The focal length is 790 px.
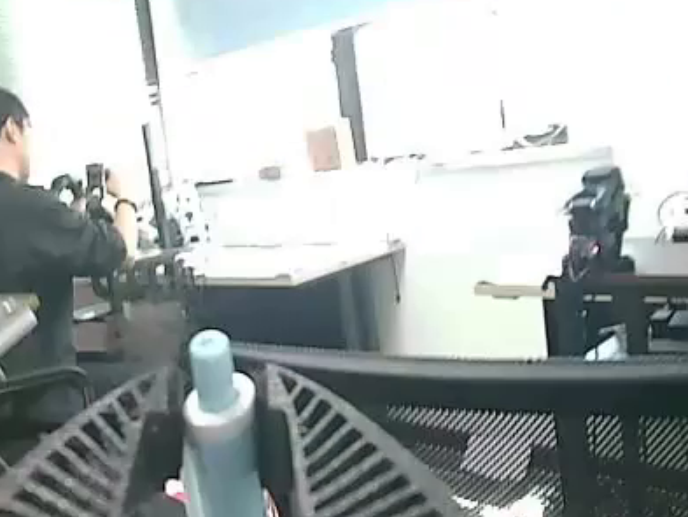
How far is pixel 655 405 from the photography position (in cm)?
48.3

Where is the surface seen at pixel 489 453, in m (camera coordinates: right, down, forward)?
(0.098, 0.132, 0.546)

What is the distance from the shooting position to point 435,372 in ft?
1.732

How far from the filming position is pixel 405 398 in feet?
1.777

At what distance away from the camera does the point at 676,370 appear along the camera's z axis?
0.473 meters

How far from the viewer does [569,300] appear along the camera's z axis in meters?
1.257

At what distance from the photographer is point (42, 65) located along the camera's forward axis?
3.007 meters

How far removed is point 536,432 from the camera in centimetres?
52.8

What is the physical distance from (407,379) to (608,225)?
770 mm

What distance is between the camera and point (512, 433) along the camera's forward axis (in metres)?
0.533

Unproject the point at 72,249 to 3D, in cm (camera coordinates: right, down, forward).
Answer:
(-60.0, -1.9, 170.9)
